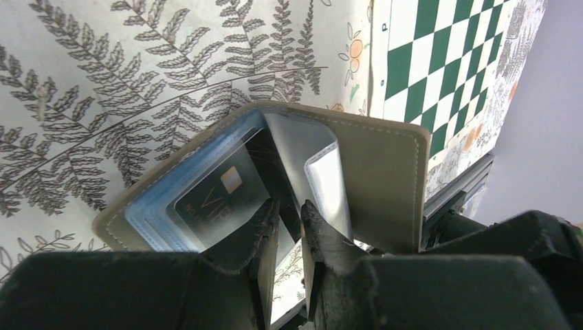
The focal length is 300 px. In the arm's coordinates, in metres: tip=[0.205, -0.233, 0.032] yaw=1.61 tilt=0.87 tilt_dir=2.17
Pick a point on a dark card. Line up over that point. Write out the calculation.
Dark card: pixel (220, 199)
Where the gripper would land: (268, 194)
Gap right in the picture ≈ -0.028 m
Gap up in the picture ≈ 0.007 m
Picture right, in the arm's axes = (cos(yaw), sin(yaw)) = (cos(1.61), sin(1.61)) = (-0.039, 0.999)
Picture up, in the arm's axes = (-sin(yaw), cos(yaw)) = (-0.999, -0.039)
Move = gap right × picture right + gap up × picture up = -0.028 × (-0.039, 0.999) + 0.007 × (-0.999, -0.039) = (-0.006, -0.028) m
Target = tip + move = (0.205, -0.233) + (-0.006, -0.028) = (0.199, -0.261) m
Length of the move = √((-0.006)² + (-0.028)²) = 0.029 m
Lined up before moving (within 0.02 m)? 0.029 ≥ 0.02, so no
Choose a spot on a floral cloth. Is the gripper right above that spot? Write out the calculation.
Floral cloth: pixel (103, 82)
Where the gripper would land: (268, 194)
Gap right in the picture ≈ -0.062 m
Gap up in the picture ≈ 0.064 m
Picture right, in the arm's axes = (cos(yaw), sin(yaw)) = (cos(1.61), sin(1.61)) = (-0.039, 0.999)
Picture up, in the arm's axes = (-sin(yaw), cos(yaw)) = (-0.999, -0.039)
Move = gap right × picture right + gap up × picture up = -0.062 × (-0.039, 0.999) + 0.064 × (-0.999, -0.039) = (-0.062, -0.064) m
Target = tip + move = (0.205, -0.233) + (-0.062, -0.064) = (0.143, -0.297) m
Length of the move = √((-0.062)² + (-0.064)²) = 0.089 m
Lined up (within 0.02 m)? 0.089 ≥ 0.02, so no
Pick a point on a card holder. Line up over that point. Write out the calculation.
Card holder: pixel (385, 179)
Where the gripper would land: (268, 194)
Gap right in the picture ≈ 0.025 m
Gap up in the picture ≈ 0.019 m
Picture right, in the arm's axes = (cos(yaw), sin(yaw)) = (cos(1.61), sin(1.61)) = (-0.039, 0.999)
Picture up, in the arm's axes = (-sin(yaw), cos(yaw)) = (-0.999, -0.039)
Move = gap right × picture right + gap up × picture up = 0.025 × (-0.039, 0.999) + 0.019 × (-0.999, -0.039) = (-0.020, 0.024) m
Target = tip + move = (0.205, -0.233) + (-0.020, 0.024) = (0.185, -0.209) m
Length of the move = √((-0.020)² + 0.024²) = 0.031 m
Lined up before moving (within 0.02 m)? 0.031 ≥ 0.02, so no
